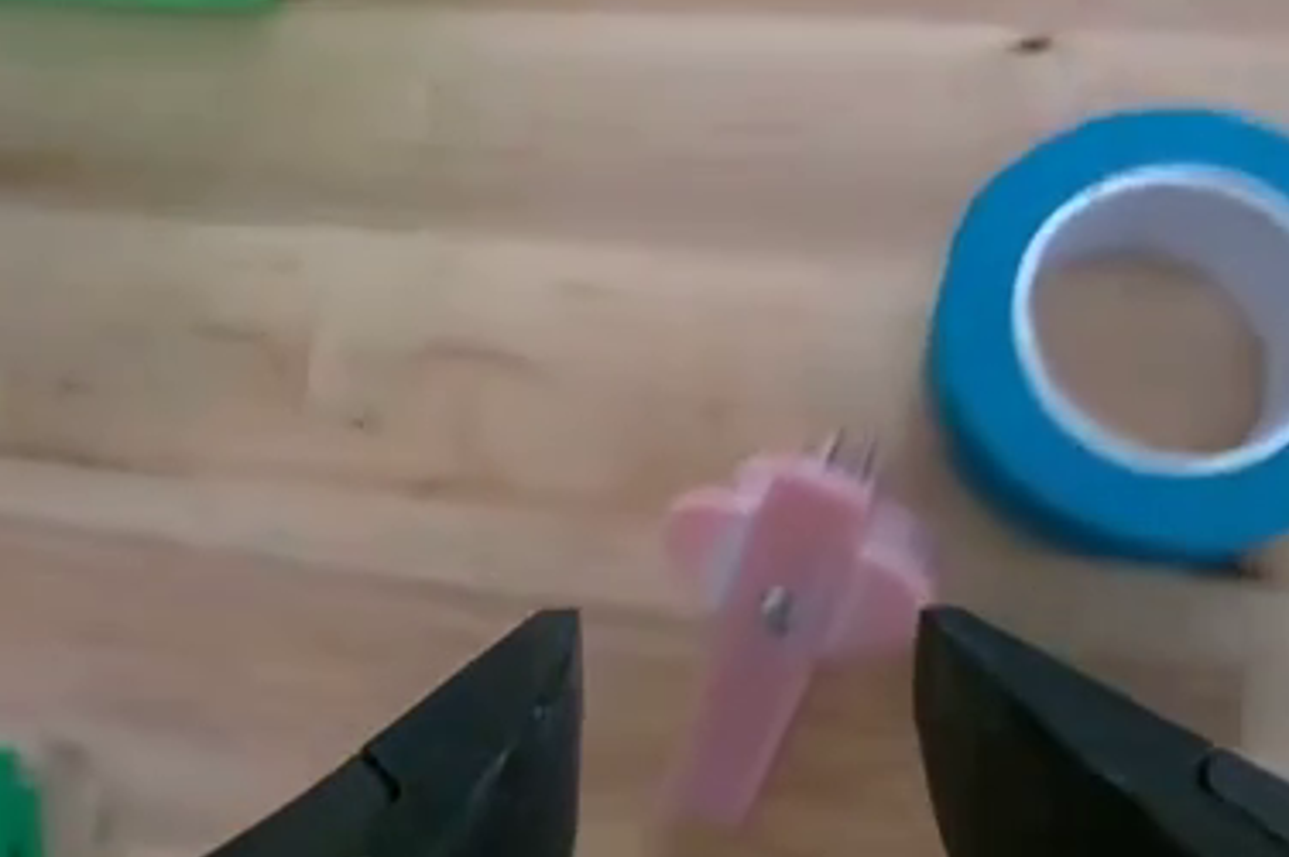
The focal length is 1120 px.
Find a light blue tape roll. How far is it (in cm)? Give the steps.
Position in the image: (1181, 183)
Opposite edges: (1148, 560), (1217, 116)
Apparent size = sqrt((1217 - 1148)^2 + (560 - 116)^2) = 449 px
Actual size: about 6.1 cm
Depth = focal length * actual size / apparent size = 1120 * 6.1 / 449 = 15.2 cm
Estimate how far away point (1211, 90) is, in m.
0.180
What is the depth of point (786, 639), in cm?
16.7
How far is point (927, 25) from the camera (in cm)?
19.0
